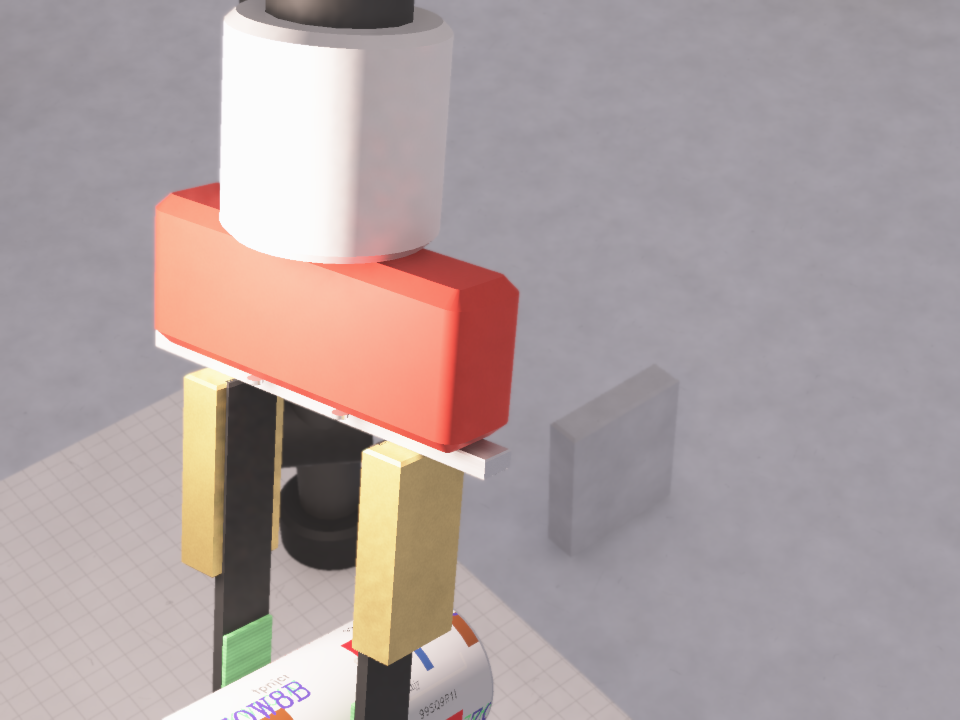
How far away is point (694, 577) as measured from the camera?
2.25 m

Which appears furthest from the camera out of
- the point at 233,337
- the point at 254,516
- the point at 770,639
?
the point at 770,639

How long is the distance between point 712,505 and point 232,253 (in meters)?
1.89

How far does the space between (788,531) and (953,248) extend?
685mm

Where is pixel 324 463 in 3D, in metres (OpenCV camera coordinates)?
(-0.093, 0.062, 1.066)

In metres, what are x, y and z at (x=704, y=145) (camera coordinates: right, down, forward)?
(0.377, -0.360, 2.976)

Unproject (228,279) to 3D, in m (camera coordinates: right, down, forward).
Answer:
(-0.073, -0.023, 0.513)

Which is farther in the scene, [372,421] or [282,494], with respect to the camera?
[282,494]

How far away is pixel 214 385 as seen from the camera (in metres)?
0.53

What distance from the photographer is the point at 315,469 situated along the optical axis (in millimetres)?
1072

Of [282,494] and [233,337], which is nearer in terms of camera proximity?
[233,337]

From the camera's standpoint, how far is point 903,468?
7.851ft

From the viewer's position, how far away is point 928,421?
8.077 ft

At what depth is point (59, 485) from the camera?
117.4cm

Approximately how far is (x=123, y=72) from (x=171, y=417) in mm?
2069

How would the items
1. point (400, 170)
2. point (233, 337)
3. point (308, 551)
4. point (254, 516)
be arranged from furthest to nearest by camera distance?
point (308, 551), point (254, 516), point (233, 337), point (400, 170)

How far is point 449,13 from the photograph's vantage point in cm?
331.3

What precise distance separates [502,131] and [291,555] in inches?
77.63

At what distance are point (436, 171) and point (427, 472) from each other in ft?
0.28

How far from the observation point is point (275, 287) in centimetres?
50.2

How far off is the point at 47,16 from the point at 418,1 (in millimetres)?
696

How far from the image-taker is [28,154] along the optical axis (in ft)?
9.78

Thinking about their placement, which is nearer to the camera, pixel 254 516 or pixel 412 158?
pixel 412 158
